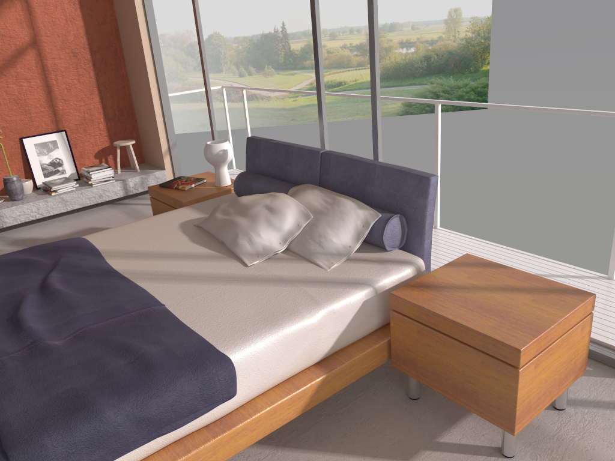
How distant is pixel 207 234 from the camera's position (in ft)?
10.4

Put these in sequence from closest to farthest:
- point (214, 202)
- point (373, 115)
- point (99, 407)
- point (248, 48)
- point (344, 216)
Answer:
1. point (99, 407)
2. point (344, 216)
3. point (373, 115)
4. point (214, 202)
5. point (248, 48)

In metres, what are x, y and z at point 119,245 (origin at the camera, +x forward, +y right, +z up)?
(3.12, -1.10, -0.09)

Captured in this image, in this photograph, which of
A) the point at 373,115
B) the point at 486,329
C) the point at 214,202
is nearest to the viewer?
the point at 486,329

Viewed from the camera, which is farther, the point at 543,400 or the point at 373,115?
the point at 373,115

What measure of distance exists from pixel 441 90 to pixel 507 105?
19.8 metres

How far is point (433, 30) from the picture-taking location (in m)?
21.3

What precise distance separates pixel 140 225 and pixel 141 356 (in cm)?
162

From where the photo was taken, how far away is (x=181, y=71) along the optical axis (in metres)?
22.0

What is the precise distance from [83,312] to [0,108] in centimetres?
404

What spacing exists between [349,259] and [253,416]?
94 cm

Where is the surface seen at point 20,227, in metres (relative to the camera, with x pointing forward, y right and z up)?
(5.38, -2.90, 0.03)

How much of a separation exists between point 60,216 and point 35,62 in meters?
1.60

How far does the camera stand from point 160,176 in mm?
5992

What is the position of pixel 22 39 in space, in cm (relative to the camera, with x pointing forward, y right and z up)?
(534, -286, 191)

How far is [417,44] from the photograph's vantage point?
21454 millimetres

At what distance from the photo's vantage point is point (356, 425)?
2.39 metres

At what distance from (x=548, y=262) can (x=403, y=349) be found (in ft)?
5.59

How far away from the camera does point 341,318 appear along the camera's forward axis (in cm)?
232

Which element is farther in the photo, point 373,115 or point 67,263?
point 373,115

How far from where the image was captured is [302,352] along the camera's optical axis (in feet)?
7.27

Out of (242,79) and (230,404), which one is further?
(242,79)

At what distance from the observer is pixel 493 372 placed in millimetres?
2001
